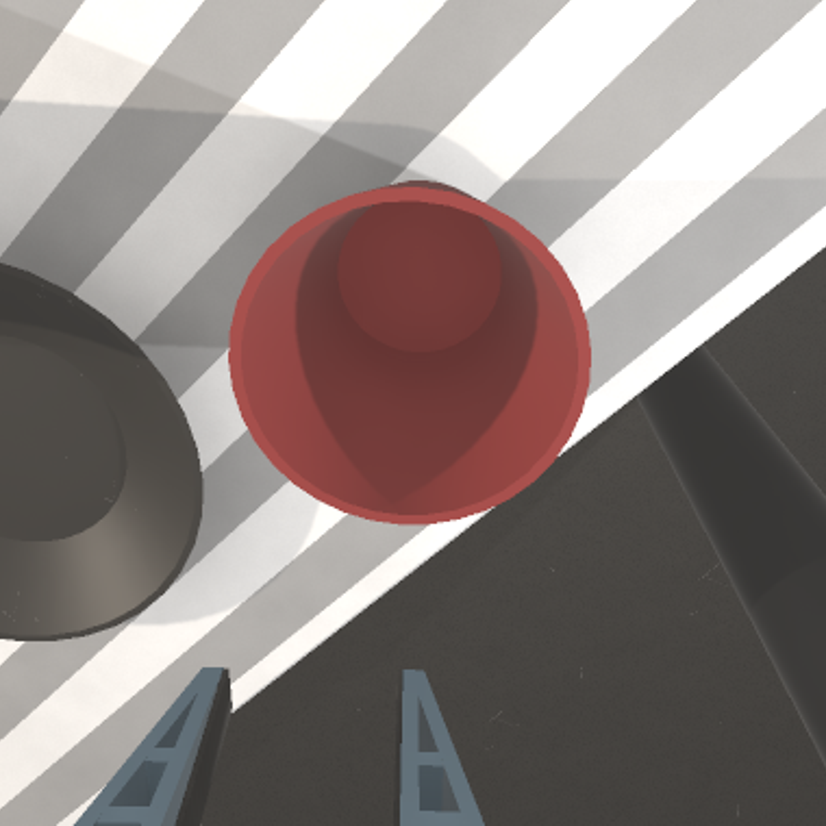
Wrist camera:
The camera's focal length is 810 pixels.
Compute the depth of the cup in camera coordinates. Measure in mm. -> 280
Teleop check — nudging the hand 140 millimeters forward, would it still be short of the plate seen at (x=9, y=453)? (yes/no) -> Yes
What distance lies between point (x=81, y=698) and the tips of the gripper? Measure in mm. -> 287
